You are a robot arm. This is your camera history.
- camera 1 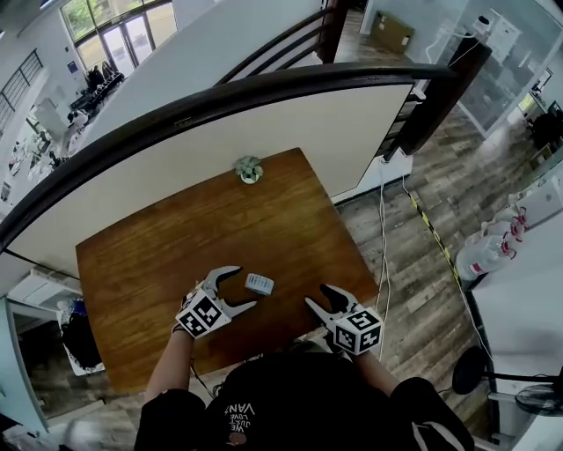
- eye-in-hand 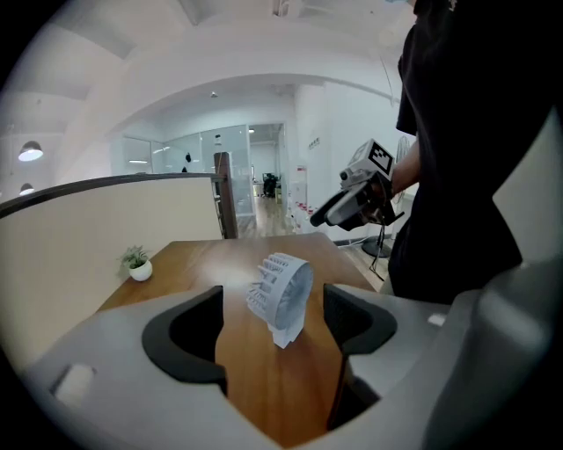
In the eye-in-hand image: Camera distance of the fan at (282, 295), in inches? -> 3.7 inches
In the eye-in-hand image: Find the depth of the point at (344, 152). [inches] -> 54.6 inches
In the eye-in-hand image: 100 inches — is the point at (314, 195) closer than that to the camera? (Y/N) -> Y
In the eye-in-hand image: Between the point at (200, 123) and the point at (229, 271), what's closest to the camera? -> the point at (229, 271)
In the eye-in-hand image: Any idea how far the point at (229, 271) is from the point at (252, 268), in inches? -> 2.2 inches
